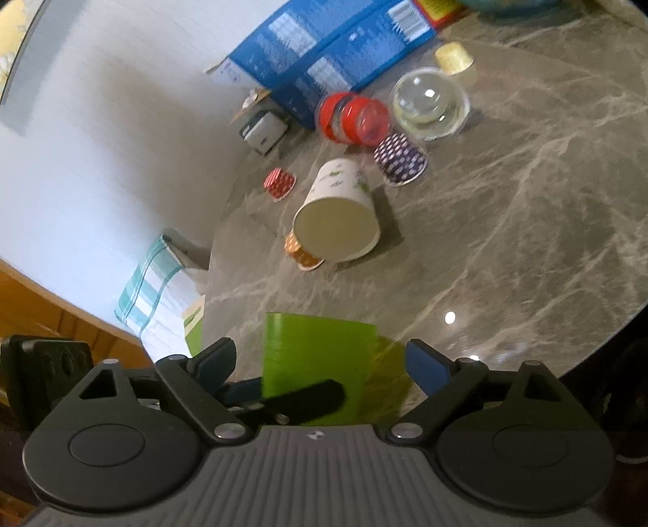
How far away does the spot at pixel column 204, row 61 sit from the point where this was shot? Spell it out.
=> Five hundred sixty-nine millimetres.
How far away does the spot at pixel column 411, row 149 sit from the point where this was shot? Spell it out.
=> Two hundred fifty-two millimetres.
How far away does the spot at pixel column 273, row 13 sit from the point where this was shot? Spell it out.
=> Three hundred forty-two millimetres.
How far away does the spot at pixel column 242, row 204 sit from the point where this was shot? Spell it out.
=> Five hundred sixty-eight millimetres.
How far away does the spot at pixel column 179, row 29 sit from the point where this was shot? Spell it out.
=> Four hundred ninety-three millimetres.
